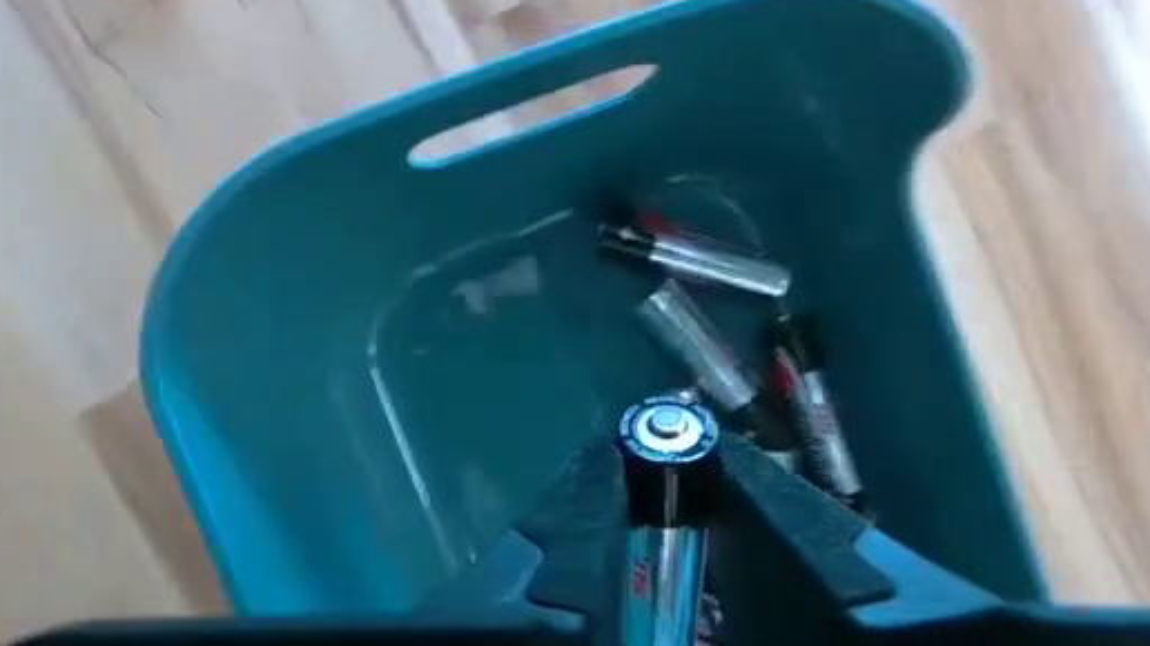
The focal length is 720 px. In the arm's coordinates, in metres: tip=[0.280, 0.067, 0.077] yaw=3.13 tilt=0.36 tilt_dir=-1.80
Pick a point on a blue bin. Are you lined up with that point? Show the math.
Blue bin: pixel (301, 317)
Going straight down, the gripper lands at: (673, 463)
Offset right in the picture ≈ -0.071 m
Offset up in the picture ≈ 0.023 m
Picture right, in the arm's axes = (cos(yaw), sin(yaw)) = (cos(3.13), sin(3.13)) = (-1.000, 0.012)
Picture up, in the arm's axes = (-sin(yaw), cos(yaw)) = (-0.012, -1.000)
Move = offset right * picture right + offset up * picture up = -0.071 * (-1.000, 0.012) + 0.023 * (-0.012, -1.000) = (0.071, -0.024) m
Goal = tip + move = (0.280, 0.067) + (0.071, -0.024) = (0.351, 0.043) m
Distance to move = sqrt(0.071^2 + (-0.024)^2) = 0.075 m
Lined up (within 0.02 m)? 0.075 >= 0.02, so no
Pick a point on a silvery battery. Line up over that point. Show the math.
Silvery battery: pixel (660, 575)
Going straight down, the gripper lands at: (673, 463)
Offset right in the picture ≈ -0.003 m
Offset up in the picture ≈ -0.015 m
Picture right, in the arm's axes = (cos(yaw), sin(yaw)) = (cos(3.13), sin(3.13)) = (-1.000, 0.012)
Picture up, in the arm's axes = (-sin(yaw), cos(yaw)) = (-0.012, -1.000)
Move = offset right * picture right + offset up * picture up = -0.003 * (-1.000, 0.012) + (-0.015) * (-0.012, -1.000) = (0.003, 0.015) m
Goal = tip + move = (0.280, 0.067) + (0.003, 0.015) = (0.283, 0.082) m
Distance to move = sqrt(0.003^2 + 0.015^2) = 0.015 m
Already lined up (within 0.02 m)? 0.015 < 0.02, so yes
